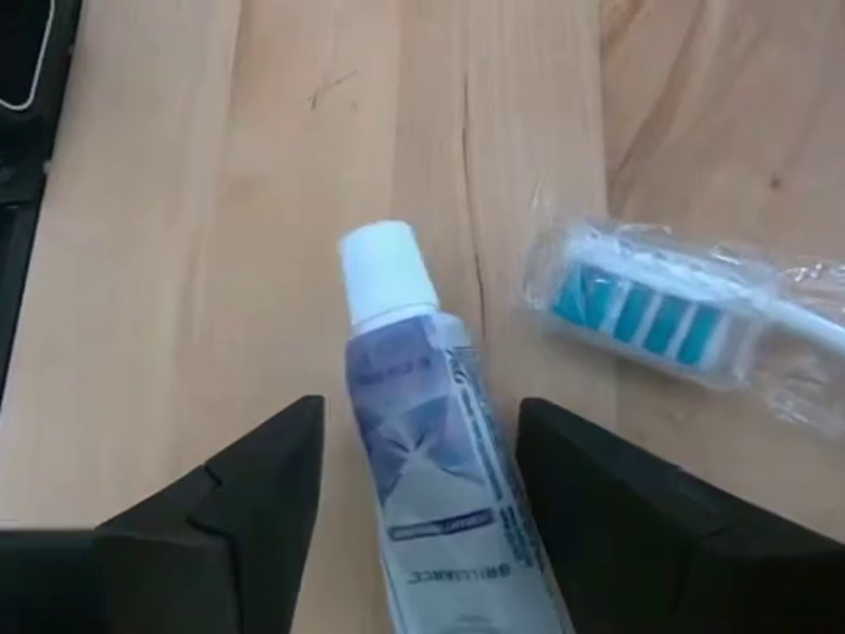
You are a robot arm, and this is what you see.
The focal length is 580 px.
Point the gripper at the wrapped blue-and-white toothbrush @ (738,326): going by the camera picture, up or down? up
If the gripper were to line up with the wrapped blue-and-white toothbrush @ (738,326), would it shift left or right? right
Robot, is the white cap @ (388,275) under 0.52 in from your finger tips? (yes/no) no
